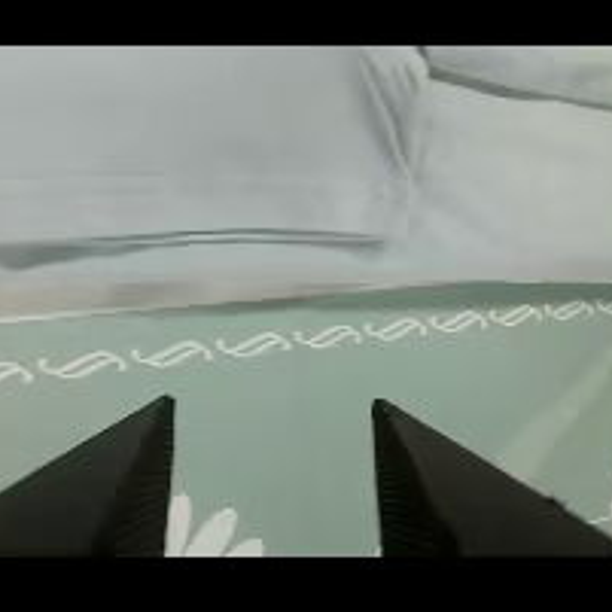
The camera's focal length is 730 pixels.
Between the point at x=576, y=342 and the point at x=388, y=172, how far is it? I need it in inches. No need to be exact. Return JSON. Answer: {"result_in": 5}
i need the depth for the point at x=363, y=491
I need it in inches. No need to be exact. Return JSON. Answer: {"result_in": 13}
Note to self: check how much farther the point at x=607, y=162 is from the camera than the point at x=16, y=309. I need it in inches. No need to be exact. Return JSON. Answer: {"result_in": 5}
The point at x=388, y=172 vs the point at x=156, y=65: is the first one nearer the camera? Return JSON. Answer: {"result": false}
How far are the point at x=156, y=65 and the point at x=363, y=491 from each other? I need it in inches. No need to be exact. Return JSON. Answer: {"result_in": 8}
